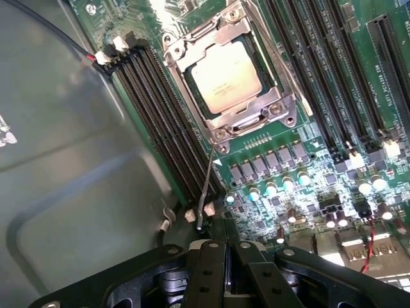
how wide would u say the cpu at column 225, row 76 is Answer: about 43 mm
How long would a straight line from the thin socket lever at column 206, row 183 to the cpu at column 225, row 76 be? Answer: about 88 mm
